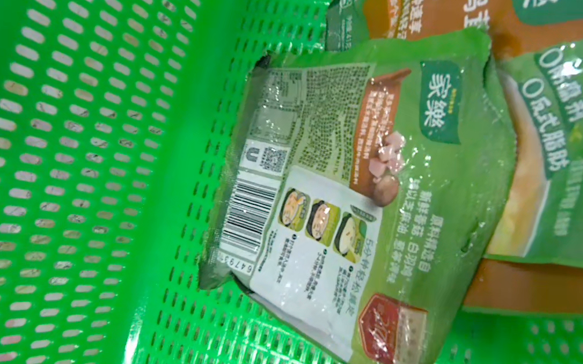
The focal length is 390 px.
Query: Find the distance between the green basket at [36, 163] and the camera. Write numbers in words.
Result: Eight inches
Query: Find the distance between point [541, 304] and the camera. Write numbers in words.
Result: Four inches
Query: Find the distance between point [254, 30] and the camera. Write numbers in words.
Result: Nine inches
Query: Find the distance between point [37, 185] and the camera. Write numbers in words.
Result: Eight inches
